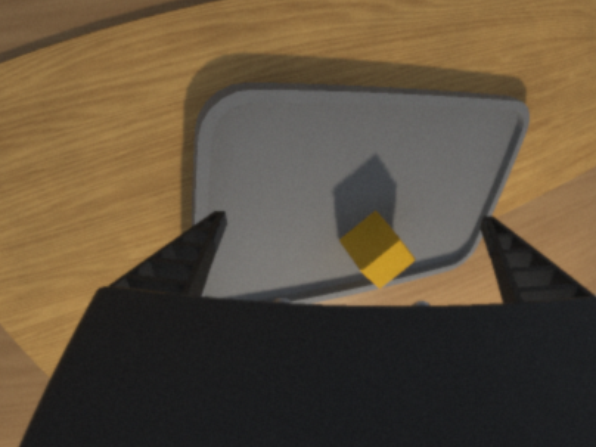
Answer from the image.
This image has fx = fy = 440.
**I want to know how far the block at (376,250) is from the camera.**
I'd say 288 millimeters.

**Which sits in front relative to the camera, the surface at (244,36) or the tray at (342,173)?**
The surface at (244,36) is closer to the camera.

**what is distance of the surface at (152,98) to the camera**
Estimated at 202 millimeters.

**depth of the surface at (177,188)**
I'd estimate 240 millimeters.

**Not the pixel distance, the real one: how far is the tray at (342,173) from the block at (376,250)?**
I'd say 57 millimeters.

